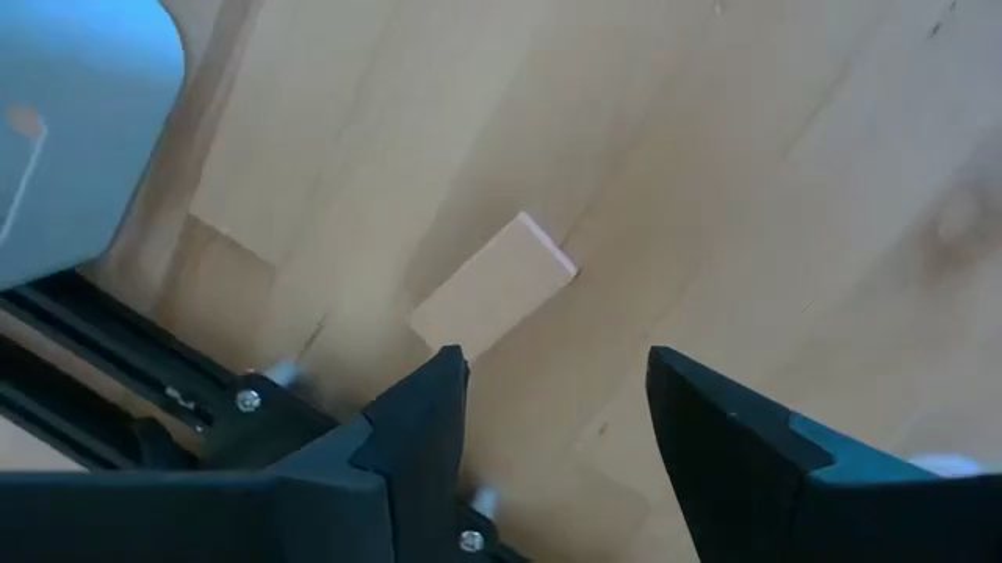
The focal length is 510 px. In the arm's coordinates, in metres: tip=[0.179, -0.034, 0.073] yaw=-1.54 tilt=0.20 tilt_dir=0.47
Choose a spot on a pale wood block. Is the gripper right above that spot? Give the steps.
Pale wood block: at (495, 307)
Where the gripper would land: (553, 300)
Offset right in the image ≈ -0.022 m
Offset up in the image ≈ -0.003 m
Image right, in the arm's axes = (cos(yaw), sin(yaw)) = (cos(-1.54), sin(-1.54)) = (0.031, -1.000)
Image up, in the arm's axes = (-sin(yaw), cos(yaw)) = (1.000, 0.031)
Move = offset right × image right + offset up × image up = -0.022 × (0.031, -1.000) + (-0.003) × (1.000, 0.031) = (-0.004, 0.022) m
Target = tip + move = (0.179, -0.034) + (-0.004, 0.022) = (0.175, -0.012) m
Distance to move = √((-0.004)² + 0.022²) = 0.022 m
Lined up (within 0.02 m)? 0.022 ≥ 0.02, so no
